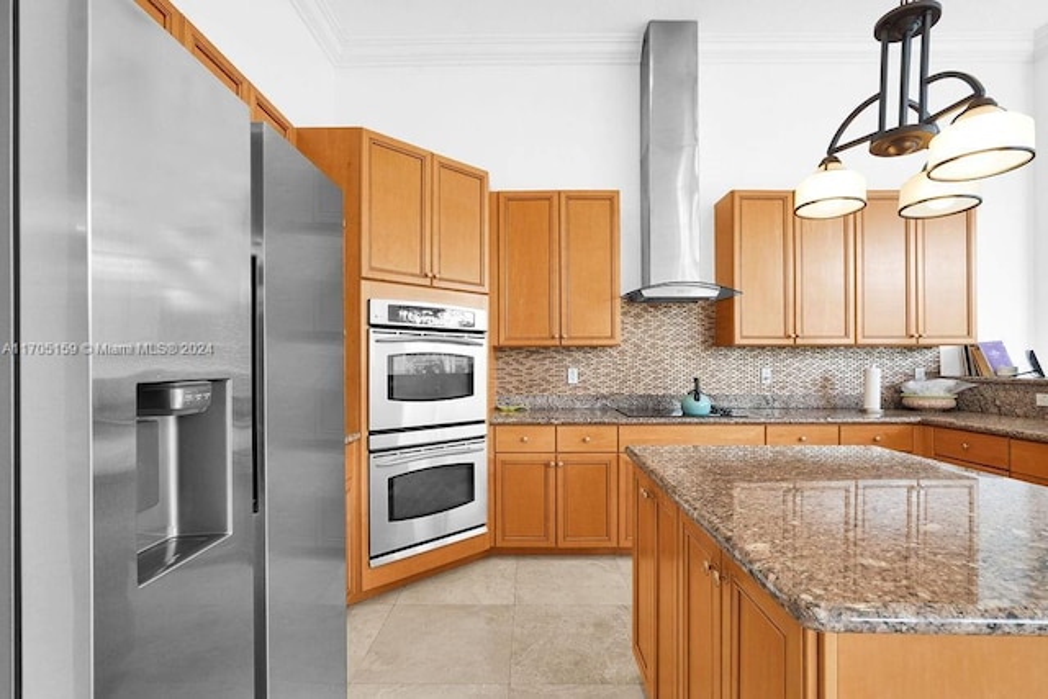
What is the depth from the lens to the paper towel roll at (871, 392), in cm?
353.5
